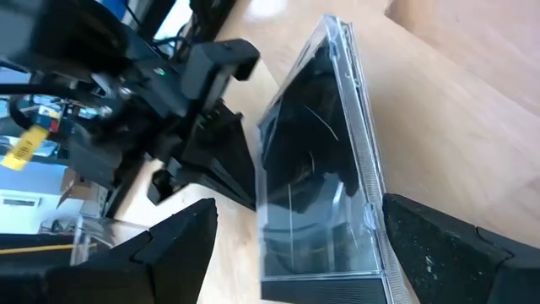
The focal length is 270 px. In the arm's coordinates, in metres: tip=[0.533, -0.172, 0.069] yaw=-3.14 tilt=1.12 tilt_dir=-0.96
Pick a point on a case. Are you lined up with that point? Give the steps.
Case: at (305, 212)
Spot straight below the gripper: (383, 226)
Gap right in the picture ~ -0.043 m
Gap up in the picture ~ 0.015 m
Picture right, in the arm's axes = (cos(yaw), sin(yaw)) = (cos(-3.14), sin(-3.14)) = (-1.000, -0.002)
Picture up, in the arm's axes = (-sin(yaw), cos(yaw)) = (0.002, -1.000)
Move = gap right * picture right + gap up * picture up = -0.043 * (-1.000, -0.002) + 0.015 * (0.002, -1.000) = (0.043, -0.015) m
New position = tip + move = (0.533, -0.172) + (0.043, -0.015) = (0.576, -0.187) m
Distance to move = sqrt(0.043**2 + (-0.015)**2) = 0.046 m
Lined up (within 0.02 m)? 0.046 >= 0.02, so no
